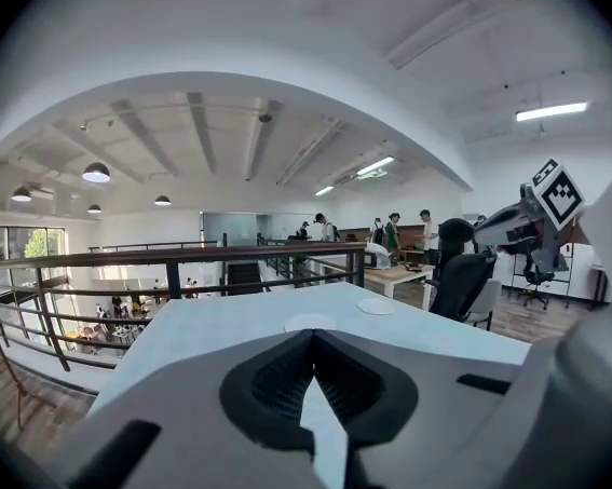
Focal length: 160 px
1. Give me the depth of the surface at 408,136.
141.8 centimetres.
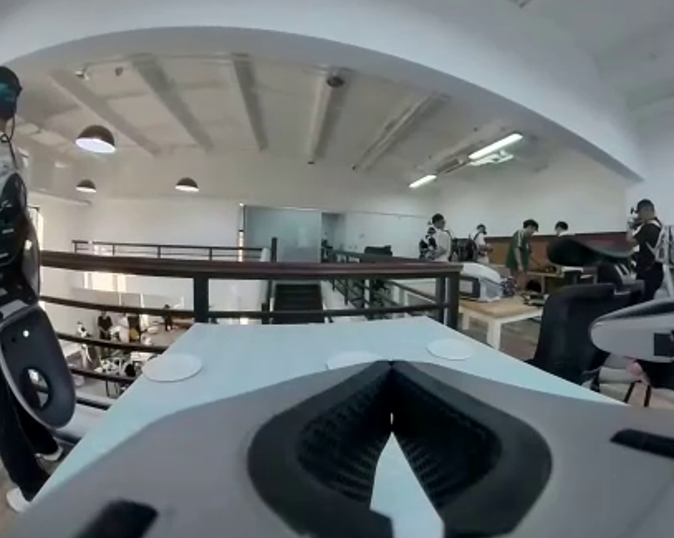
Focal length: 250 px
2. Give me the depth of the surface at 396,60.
109.8 centimetres.
